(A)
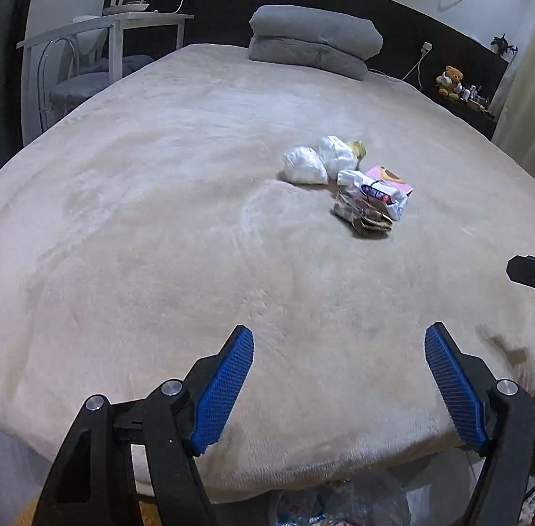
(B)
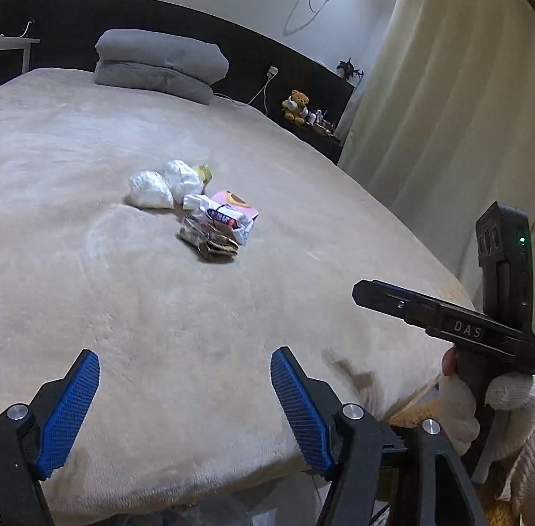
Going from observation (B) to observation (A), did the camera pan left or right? left
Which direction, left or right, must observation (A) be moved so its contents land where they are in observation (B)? left
